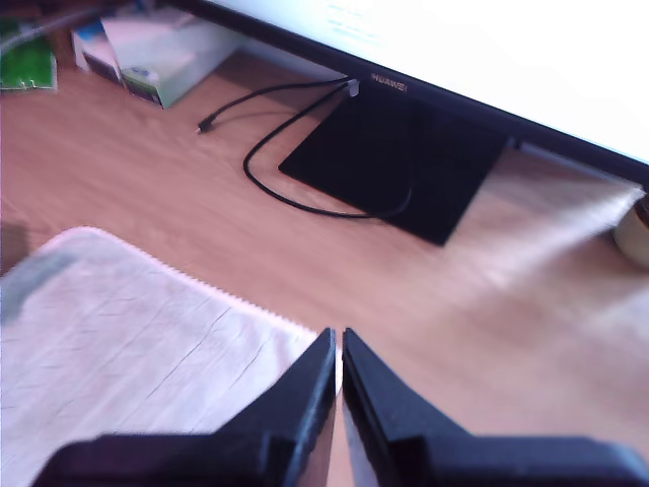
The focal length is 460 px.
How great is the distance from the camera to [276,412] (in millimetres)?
85

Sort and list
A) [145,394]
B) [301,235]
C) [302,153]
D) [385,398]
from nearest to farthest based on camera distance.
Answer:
1. [385,398]
2. [145,394]
3. [301,235]
4. [302,153]

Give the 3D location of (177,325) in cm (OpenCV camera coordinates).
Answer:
(-11.9, 6.1, 35.7)

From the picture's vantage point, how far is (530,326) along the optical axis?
1.184 ft

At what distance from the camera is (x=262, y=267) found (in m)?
0.39

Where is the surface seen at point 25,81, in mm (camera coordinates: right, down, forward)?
(-346, -186, 520)

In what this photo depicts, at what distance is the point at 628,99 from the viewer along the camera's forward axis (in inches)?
10.86

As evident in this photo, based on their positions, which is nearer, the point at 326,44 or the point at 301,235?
the point at 326,44

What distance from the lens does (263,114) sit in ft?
1.68

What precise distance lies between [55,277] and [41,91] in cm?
26.6

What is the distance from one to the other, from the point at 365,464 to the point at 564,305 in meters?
0.33

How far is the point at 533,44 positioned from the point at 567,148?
75mm

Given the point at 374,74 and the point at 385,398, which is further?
the point at 374,74

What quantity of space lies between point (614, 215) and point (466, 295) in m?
0.18

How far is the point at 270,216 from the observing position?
424 millimetres

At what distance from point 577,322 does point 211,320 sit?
28.8 centimetres

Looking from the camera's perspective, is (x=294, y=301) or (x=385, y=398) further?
(x=294, y=301)

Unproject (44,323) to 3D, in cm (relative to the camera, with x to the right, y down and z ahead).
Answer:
(-22.2, 5.9, 35.6)

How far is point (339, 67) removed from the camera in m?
0.38

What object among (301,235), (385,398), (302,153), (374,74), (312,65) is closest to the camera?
(385,398)

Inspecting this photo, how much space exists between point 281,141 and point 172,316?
219 millimetres

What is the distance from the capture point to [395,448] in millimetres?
69

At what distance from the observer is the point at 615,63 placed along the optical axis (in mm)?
267
